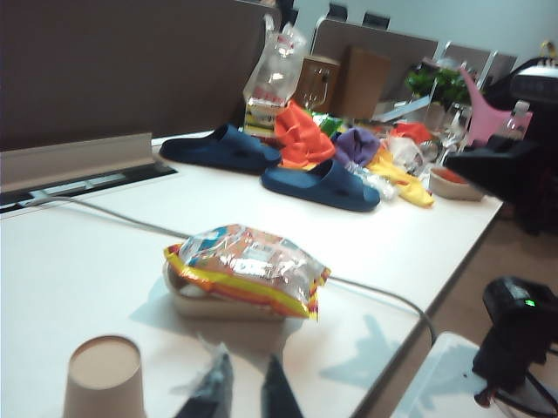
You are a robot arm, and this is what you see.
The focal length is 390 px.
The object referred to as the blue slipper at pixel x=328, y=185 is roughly 10.0 inches long.
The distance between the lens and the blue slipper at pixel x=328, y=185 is 34.2 inches.
